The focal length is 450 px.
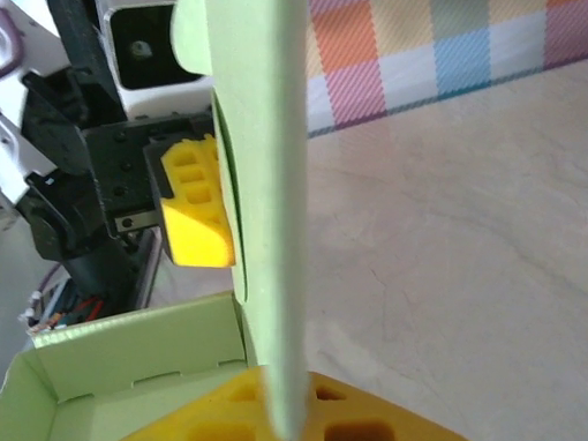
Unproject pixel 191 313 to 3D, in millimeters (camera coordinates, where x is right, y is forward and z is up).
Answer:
(-50, 221, -46)

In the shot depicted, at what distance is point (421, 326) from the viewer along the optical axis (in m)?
0.354

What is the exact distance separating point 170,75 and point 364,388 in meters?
0.243

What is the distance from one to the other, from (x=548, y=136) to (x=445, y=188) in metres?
0.149

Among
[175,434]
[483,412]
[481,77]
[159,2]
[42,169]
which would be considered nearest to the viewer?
[175,434]

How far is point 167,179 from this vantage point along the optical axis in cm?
19.8

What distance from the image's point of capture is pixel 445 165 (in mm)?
544

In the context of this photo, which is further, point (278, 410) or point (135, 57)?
point (135, 57)

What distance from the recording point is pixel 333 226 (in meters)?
0.498

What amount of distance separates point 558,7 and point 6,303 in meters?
0.886

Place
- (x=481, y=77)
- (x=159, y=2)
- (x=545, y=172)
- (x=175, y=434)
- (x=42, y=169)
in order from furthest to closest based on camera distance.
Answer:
(x=481, y=77), (x=545, y=172), (x=42, y=169), (x=159, y=2), (x=175, y=434)

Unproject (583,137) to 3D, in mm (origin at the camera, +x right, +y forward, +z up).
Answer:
(327, 516, 93)

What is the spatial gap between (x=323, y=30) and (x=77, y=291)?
0.500 meters

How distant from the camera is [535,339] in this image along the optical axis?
1.046 feet

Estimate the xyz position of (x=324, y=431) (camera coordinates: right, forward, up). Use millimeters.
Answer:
(5, 69, -32)

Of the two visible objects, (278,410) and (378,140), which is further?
(378,140)

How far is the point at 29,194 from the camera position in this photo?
1.308 ft

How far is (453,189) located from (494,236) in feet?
0.307

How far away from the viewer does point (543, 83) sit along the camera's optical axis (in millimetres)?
658

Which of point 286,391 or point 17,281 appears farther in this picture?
point 17,281

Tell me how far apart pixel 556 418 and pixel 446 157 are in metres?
0.350

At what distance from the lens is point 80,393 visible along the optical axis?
0.230m

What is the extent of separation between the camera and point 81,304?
1.532ft
